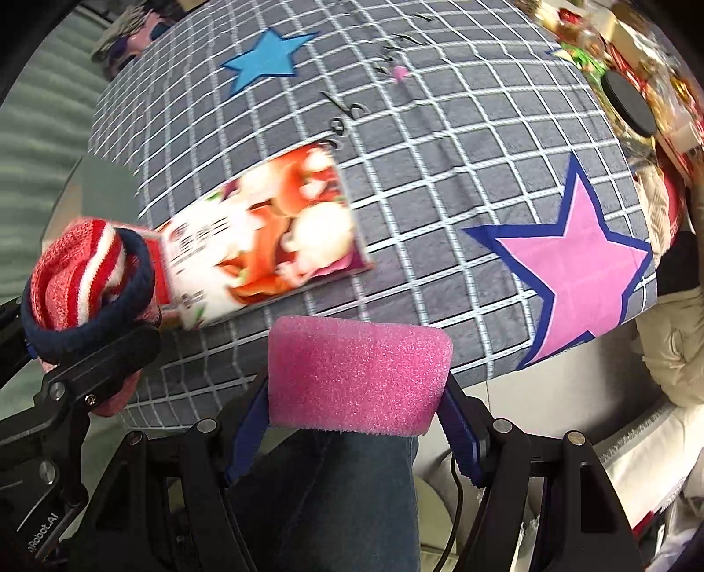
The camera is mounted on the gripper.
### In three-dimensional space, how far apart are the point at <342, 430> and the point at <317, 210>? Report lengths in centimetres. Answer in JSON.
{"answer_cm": 12.3}

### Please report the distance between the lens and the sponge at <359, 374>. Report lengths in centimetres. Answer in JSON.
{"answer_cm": 9.6}

